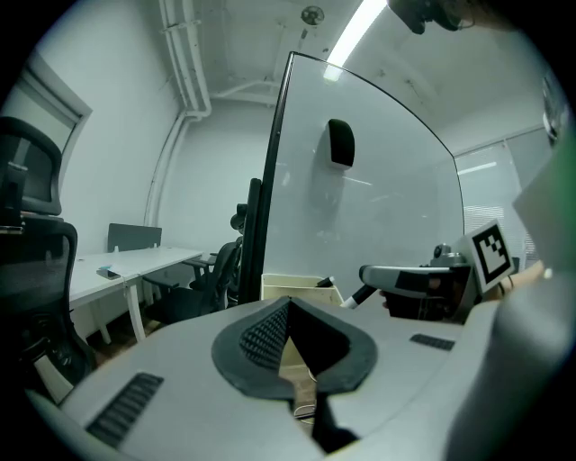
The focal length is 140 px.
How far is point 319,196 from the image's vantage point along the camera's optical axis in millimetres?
263

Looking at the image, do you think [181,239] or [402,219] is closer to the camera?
[402,219]

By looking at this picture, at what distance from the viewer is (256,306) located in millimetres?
85

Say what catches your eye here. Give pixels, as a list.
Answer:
- cream box (291, 286)

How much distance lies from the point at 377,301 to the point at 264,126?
8.033 ft

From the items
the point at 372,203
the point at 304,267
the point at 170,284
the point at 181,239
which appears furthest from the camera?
the point at 181,239

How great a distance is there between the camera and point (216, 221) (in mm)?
1710

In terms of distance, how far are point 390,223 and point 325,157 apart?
23.2 centimetres

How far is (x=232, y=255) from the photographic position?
90.2 centimetres

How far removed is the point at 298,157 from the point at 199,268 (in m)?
1.418

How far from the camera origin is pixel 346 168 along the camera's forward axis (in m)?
0.268

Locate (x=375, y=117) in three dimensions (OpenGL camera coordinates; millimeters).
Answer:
(281, 361, -312)

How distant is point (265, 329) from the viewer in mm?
65

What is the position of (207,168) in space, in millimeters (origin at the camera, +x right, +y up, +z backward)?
(-1133, 877, -1671)

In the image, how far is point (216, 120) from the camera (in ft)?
5.503

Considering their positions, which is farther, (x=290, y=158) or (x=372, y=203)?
(x=372, y=203)

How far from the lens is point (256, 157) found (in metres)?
1.792

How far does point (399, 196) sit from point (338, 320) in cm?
40.6
